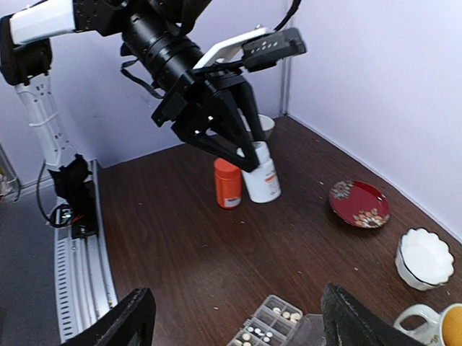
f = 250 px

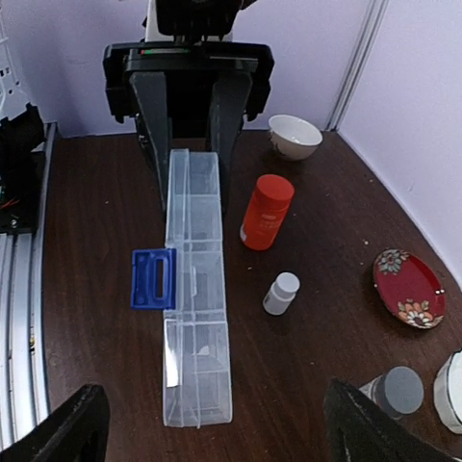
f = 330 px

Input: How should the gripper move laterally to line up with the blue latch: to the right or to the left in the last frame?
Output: Left.
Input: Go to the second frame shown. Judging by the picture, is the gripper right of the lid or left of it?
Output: Left.
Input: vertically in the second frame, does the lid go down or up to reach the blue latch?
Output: Down.
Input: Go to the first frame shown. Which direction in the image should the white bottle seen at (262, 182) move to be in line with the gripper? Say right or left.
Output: Left.
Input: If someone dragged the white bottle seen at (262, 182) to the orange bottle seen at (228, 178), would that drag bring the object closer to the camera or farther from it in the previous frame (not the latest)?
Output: Farther.
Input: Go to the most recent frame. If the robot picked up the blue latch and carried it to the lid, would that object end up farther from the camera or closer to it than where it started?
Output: Farther.
